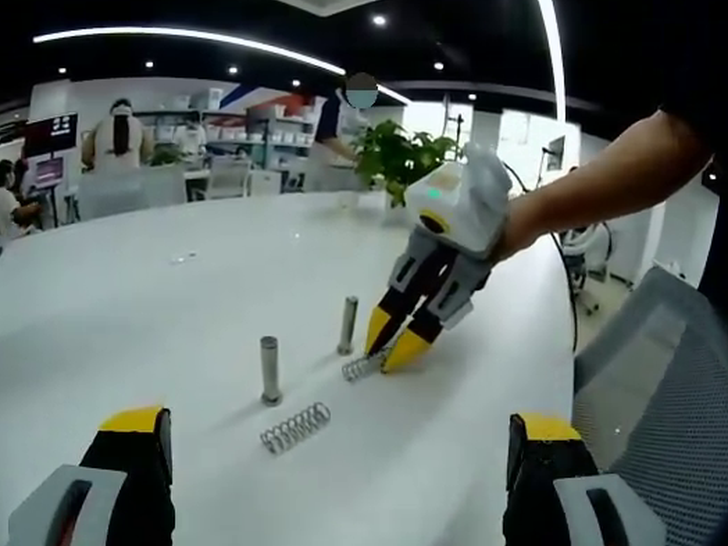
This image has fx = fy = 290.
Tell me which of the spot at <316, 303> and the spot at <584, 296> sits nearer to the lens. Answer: The spot at <316, 303>.
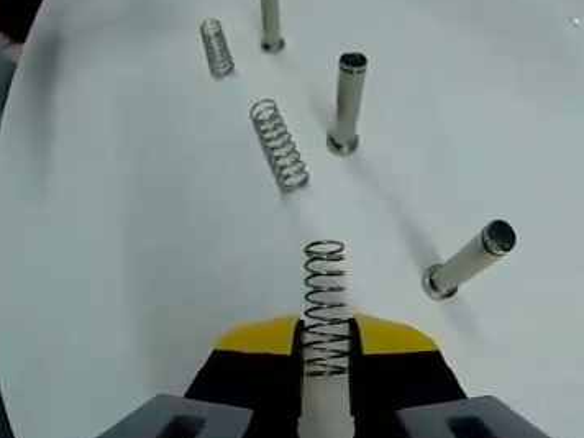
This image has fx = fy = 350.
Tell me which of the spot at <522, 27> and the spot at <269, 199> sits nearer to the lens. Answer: The spot at <269, 199>.
